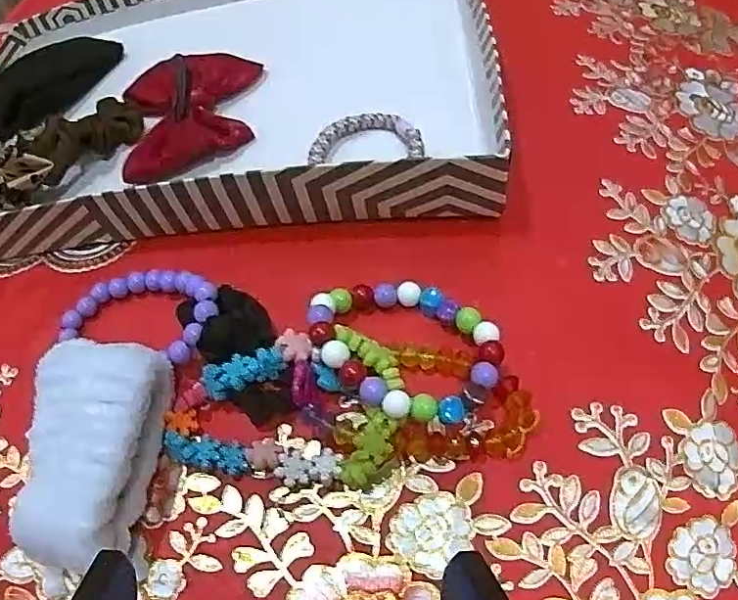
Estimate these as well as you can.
Q1. What's the z-distance of the point at (491, 359) from the camera? (Unit: m)
A1. 0.207 metres

Q2. What's the distance from my viewpoint to the point at (718, 379)? (Unit: m)
A2. 0.207 metres

Q3. Q: distance between the point at (294, 463) and the point at (491, 359)? (Unit: m)
A3. 0.077 metres

Q4. What is the direct line distance between the point at (718, 379) and the point at (634, 226)? (Unit: m)
A4. 0.077 metres

Q5. Depth to the point at (451, 474), please. (Unit: m)
A5. 0.198 metres

Q6. Along the viewing direction, how far away is the point at (560, 170)? (Unit: m)
A6. 0.272 metres

